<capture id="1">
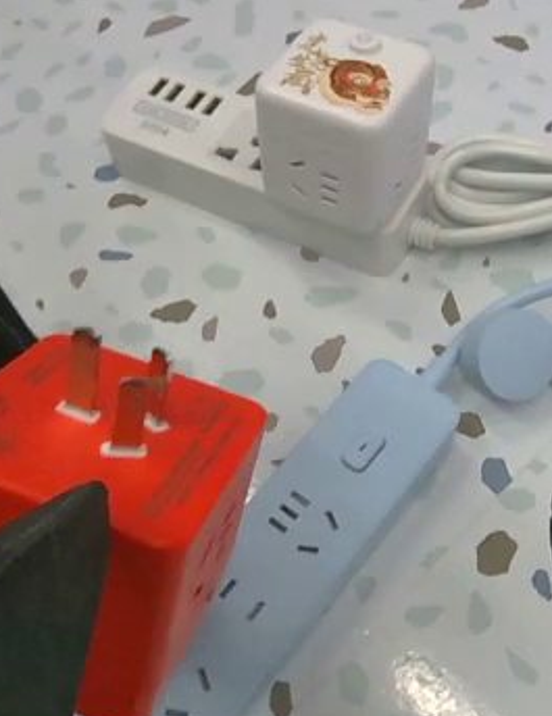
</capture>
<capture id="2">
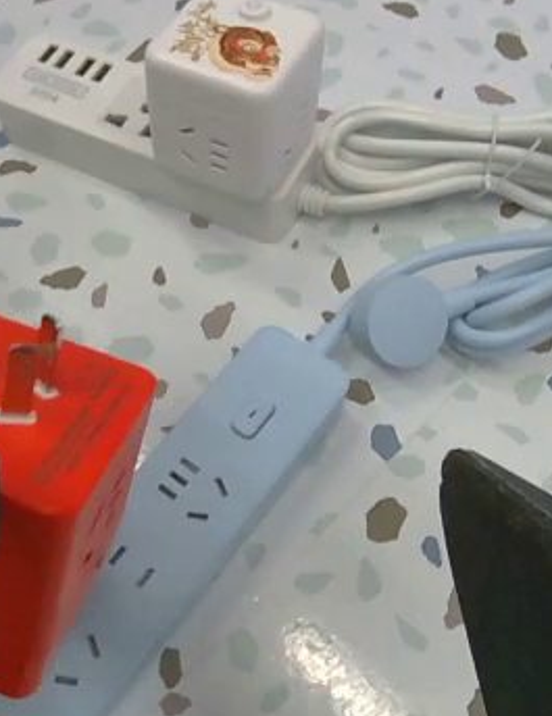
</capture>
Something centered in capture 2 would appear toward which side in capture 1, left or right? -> right
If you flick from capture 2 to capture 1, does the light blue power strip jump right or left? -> right
